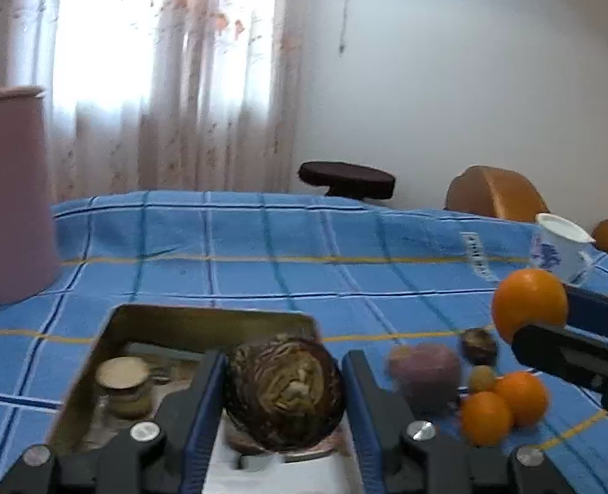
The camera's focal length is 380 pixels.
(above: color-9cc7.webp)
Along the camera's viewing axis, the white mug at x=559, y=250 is 46.1 cm out.
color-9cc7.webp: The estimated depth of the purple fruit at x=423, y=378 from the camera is 22.8 cm.
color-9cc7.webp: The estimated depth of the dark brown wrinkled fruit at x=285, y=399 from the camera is 9.7 cm.
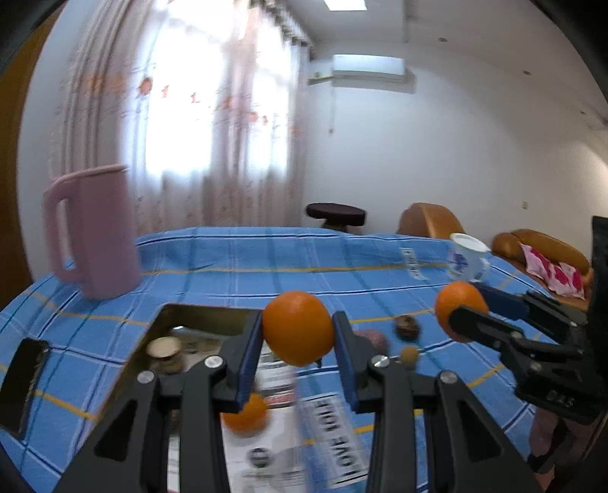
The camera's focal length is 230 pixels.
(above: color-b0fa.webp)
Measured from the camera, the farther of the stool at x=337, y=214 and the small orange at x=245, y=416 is the stool.
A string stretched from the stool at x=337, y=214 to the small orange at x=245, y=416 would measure 206.4 cm.
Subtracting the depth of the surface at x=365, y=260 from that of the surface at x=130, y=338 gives -25.5 cm.
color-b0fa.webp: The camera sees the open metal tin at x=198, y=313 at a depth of 24.6 cm.
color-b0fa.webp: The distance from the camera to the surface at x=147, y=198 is 89.6 cm.
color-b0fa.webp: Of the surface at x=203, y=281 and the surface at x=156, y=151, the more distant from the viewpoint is the surface at x=156, y=151.
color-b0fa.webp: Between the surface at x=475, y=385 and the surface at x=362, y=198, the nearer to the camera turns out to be the surface at x=475, y=385.
